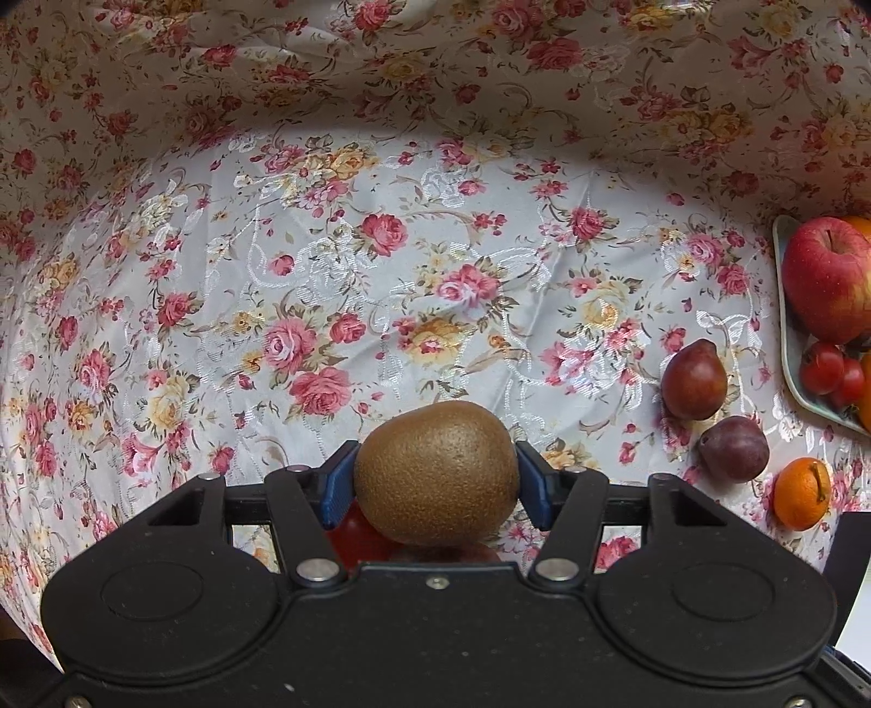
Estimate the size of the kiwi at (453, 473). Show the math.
Real size: about 5.4 cm
Endpoints: (354, 489), (517, 464)
Size in pixels = sqrt((517 - 354)^2 + (489 - 464)^2) = 165 px
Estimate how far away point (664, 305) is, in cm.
19.6
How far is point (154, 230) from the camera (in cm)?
21.2
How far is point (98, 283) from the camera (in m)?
0.204
